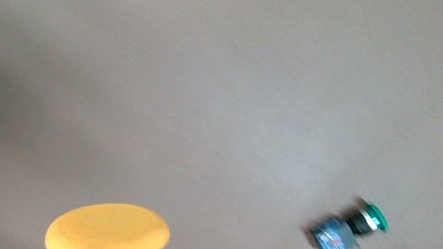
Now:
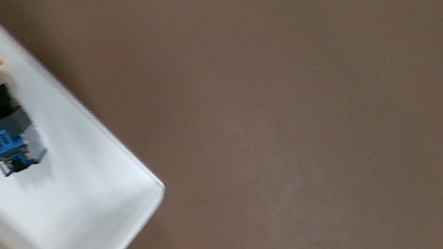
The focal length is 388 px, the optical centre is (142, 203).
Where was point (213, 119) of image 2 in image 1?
[24, 116]
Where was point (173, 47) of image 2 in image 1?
out of view
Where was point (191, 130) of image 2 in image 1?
[9, 137]
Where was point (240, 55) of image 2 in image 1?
[15, 39]
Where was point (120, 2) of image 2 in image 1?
out of view
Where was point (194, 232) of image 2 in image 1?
hidden
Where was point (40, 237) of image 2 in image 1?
out of view
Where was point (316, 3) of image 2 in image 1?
out of view
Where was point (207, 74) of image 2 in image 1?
out of view
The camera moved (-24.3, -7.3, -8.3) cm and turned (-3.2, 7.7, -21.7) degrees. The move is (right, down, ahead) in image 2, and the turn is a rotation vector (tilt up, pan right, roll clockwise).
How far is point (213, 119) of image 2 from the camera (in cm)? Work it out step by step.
Match in image 1: (24, 116)
Lens distortion: small
Without the rotation = (24, 116) rotated by (3.2, -7.7, 21.7) degrees = (11, 39)
Parallax in x = 11 − 213 = -202 px
Pixels from centre = 11 − 142 = -131 px
Depth = (focal length × move right − pixels from centre × move ahead) ÷ parallax = (388 × (-24.3) − (-131) × (-8.3)) ÷ (-202) = (-9428.4 − 1087.3) ÷ (-202) = -10515.7 ÷ (-202) = 52.1 cm
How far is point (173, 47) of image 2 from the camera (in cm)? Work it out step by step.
Match in image 1: out of view, so can't triangulate
Depth ≈ 49.3 cm
